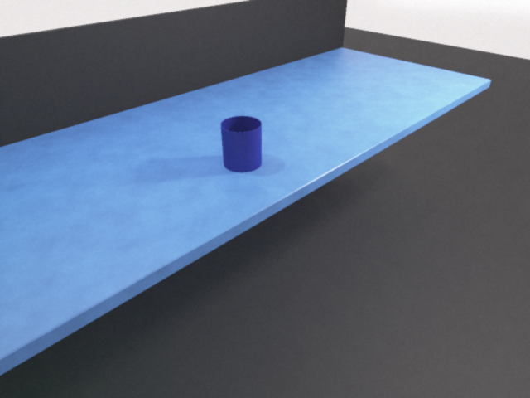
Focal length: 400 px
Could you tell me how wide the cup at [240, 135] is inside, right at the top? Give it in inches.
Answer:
3.6 inches
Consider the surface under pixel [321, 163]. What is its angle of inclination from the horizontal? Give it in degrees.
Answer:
0°
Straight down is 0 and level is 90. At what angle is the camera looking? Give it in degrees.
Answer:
56°
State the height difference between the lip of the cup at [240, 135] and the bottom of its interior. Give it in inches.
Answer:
3.8 inches
